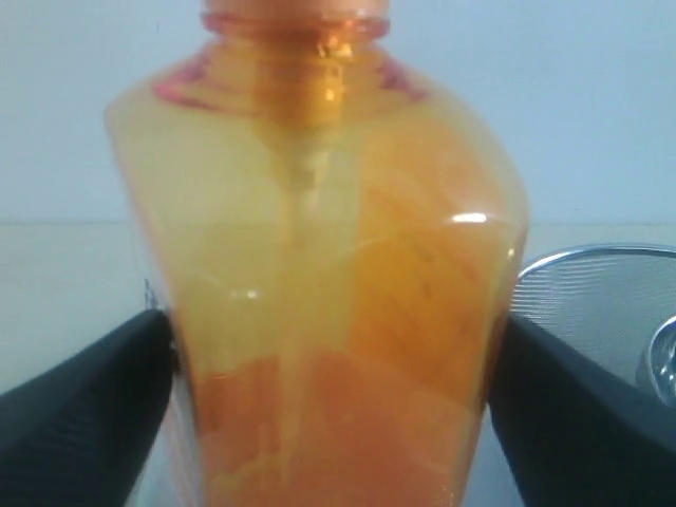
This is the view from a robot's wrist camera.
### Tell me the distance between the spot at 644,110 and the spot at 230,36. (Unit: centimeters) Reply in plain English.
The spot at 644,110 and the spot at 230,36 sit about 35.6 centimeters from each other.

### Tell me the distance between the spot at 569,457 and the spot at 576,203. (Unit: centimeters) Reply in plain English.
The spot at 569,457 and the spot at 576,203 sit about 46.2 centimeters from each other.

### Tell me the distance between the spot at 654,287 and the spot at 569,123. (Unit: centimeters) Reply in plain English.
The spot at 654,287 and the spot at 569,123 sit about 21.2 centimeters from each other.

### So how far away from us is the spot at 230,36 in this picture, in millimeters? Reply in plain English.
Measured from the camera, the spot at 230,36 is 431 millimeters away.

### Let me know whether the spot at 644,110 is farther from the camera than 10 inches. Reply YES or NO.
YES.

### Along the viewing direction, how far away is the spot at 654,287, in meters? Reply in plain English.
The spot at 654,287 lies at roughly 0.283 meters from the camera.

